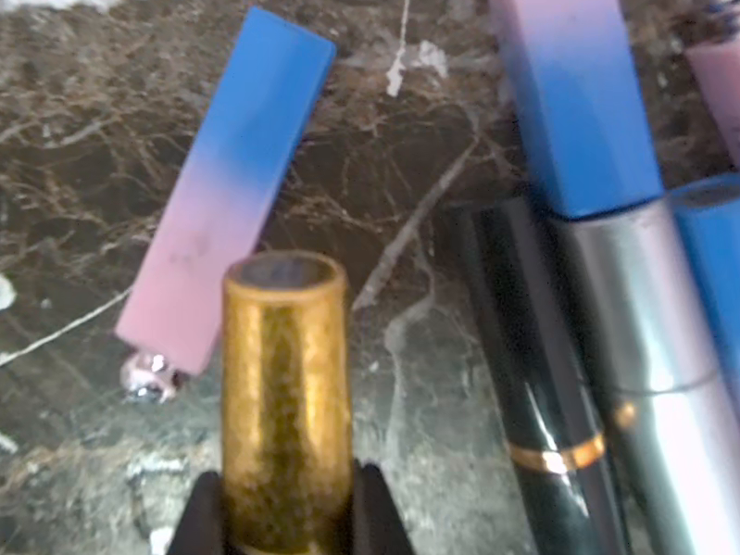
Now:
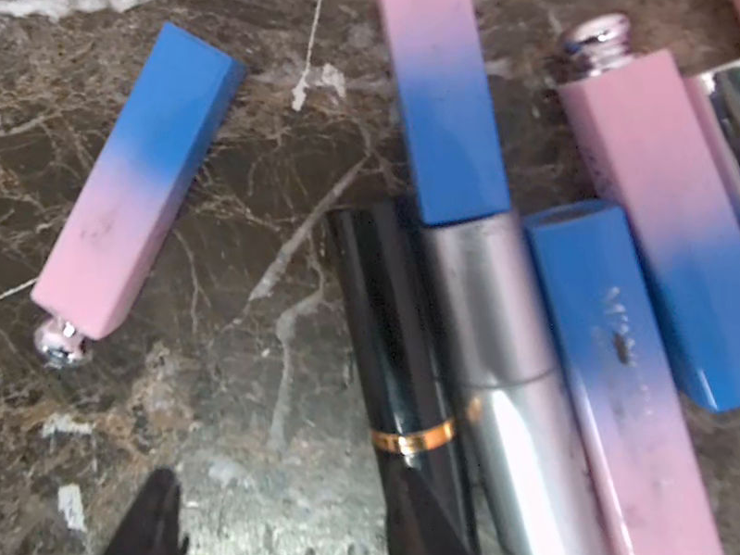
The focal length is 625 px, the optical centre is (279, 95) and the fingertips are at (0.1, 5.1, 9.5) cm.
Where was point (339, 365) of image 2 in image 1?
[457, 373]
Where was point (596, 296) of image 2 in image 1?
out of view
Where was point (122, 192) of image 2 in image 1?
[215, 206]
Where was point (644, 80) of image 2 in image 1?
out of view
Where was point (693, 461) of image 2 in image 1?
out of view
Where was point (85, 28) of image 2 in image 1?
[141, 17]
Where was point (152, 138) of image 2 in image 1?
[244, 141]
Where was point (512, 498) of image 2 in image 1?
[675, 509]
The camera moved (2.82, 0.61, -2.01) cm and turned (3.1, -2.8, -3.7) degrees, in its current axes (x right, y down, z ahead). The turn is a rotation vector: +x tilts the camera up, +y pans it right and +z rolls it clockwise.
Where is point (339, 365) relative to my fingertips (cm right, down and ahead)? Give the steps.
Same point in image 1: (457, 373)
Lens distortion: small
With the camera's turn undone = (457, 373) rotated by (-3.1, 2.8, 3.7) degrees = (475, 432)
Disparity in x = 475 - 339 = 136 px
Pixels from centre = 475 - 279 = 196 px
Depth = (focal length · move right - pixels from centre · move ahead) / disparity = (625 · 2.82 - 196 · (-2.01)) / 136 = (1762.5 - (-393.96)) / 136 = 2156.46 / 136 = 15.9 cm
Right of the camera ≈ 1.5 cm
Down from the camera ≈ 6.4 cm
Offset = (right, down, depth) - fingertips = (1.5, 6.4, 15.9) - (0.1, 5.1, 9.5) = (1.4, 1.3, 6.4) cm
Would the fingertips close on that exact spot? no
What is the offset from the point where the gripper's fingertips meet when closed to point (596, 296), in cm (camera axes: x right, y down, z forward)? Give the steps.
Same point in image 1: out of view, so can't triangulate
Depth by eye ≈ 13.2 cm
Right of the camera ≈ 6.7 cm
Down from the camera ≈ 4.0 cm
Offset = (right, down, depth) - fingertips = (6.7, 4.0, 13.2) - (0.1, 5.1, 9.5) = (6.6, -1.1, 3.7) cm
Would the fingertips close on that exact spot? no
